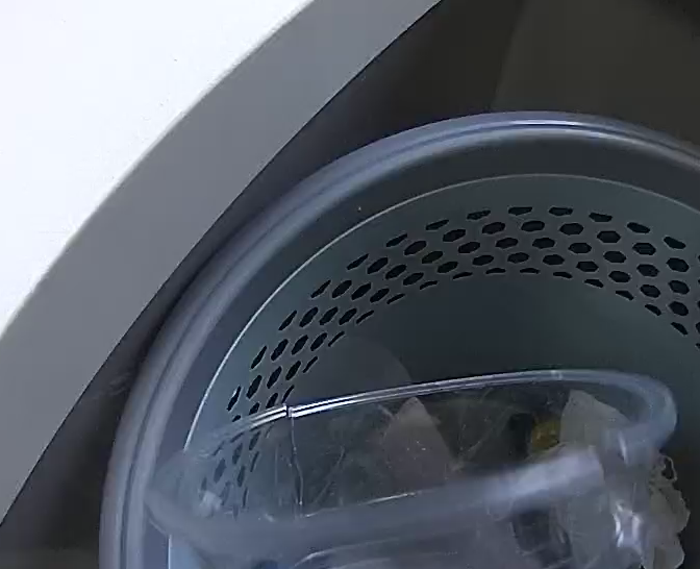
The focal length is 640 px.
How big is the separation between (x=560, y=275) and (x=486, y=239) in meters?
0.046

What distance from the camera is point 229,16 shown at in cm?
11.4

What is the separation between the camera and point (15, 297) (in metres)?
0.095

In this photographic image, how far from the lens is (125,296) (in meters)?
0.123

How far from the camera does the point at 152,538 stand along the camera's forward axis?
0.148m

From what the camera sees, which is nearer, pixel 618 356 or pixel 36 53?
pixel 36 53

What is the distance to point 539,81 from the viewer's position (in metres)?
0.286

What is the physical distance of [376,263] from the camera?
0.718 ft

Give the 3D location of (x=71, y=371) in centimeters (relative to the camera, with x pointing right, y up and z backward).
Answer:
(-5.5, -1.5, -11.7)

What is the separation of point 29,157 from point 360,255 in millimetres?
117

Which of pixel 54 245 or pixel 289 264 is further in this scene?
pixel 289 264

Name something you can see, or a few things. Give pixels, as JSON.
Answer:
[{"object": "blurred clear plastic cup", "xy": [429, 546]}]

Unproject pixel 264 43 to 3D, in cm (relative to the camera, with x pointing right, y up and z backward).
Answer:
(-1.7, 4.5, -11.2)

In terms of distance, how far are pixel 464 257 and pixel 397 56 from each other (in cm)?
8.1

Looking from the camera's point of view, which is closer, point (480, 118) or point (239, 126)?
point (239, 126)

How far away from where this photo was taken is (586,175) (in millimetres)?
194

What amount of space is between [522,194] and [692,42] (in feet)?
0.300

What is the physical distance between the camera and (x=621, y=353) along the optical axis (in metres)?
0.280
